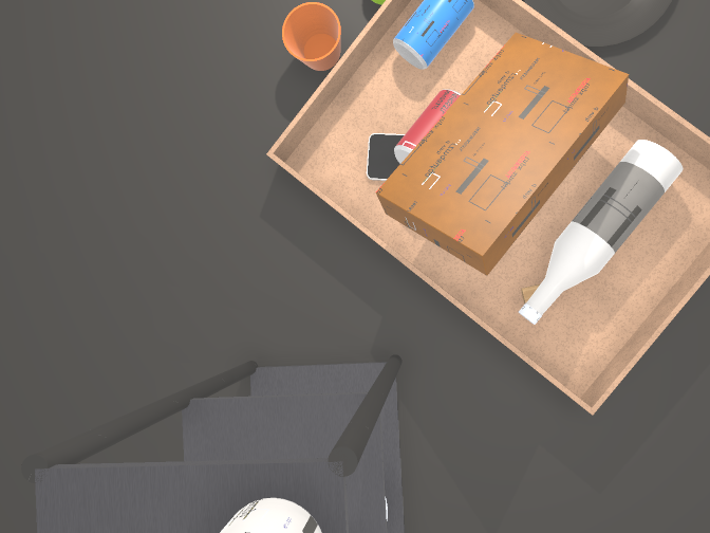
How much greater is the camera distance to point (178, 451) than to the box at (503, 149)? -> Roughly 220 millimetres
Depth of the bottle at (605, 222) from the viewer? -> Roughly 860 millimetres
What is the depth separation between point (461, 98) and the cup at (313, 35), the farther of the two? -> Roughly 142 millimetres
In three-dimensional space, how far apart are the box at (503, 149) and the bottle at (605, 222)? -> Roughly 193 millimetres
